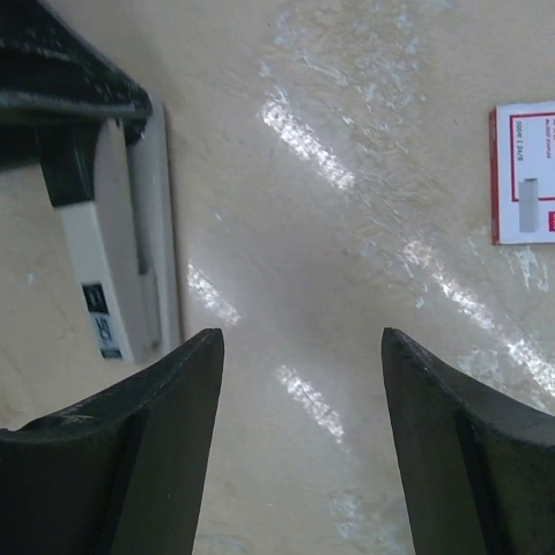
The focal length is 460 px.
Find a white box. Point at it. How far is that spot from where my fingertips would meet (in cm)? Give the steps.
Where the fingertips would meet: at (300, 339), depth ≈ 14.9 cm
White box: at (537, 174), depth ≈ 21.8 cm
Ahead = object depth - fingertip depth = 21.8 - 14.9 = 6.9 cm
Right of the fingertips ≈ 11.3 cm
Down from the fingertips ≈ -7.1 cm
Distance = sqrt(ahead^2 + right^2 + down^2) = sqrt(6.9^2 + 11.3^2 + (-7.1)^2) = 15.0 cm
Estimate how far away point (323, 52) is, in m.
0.24
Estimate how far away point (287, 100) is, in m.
0.25
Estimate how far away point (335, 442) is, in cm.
24.7
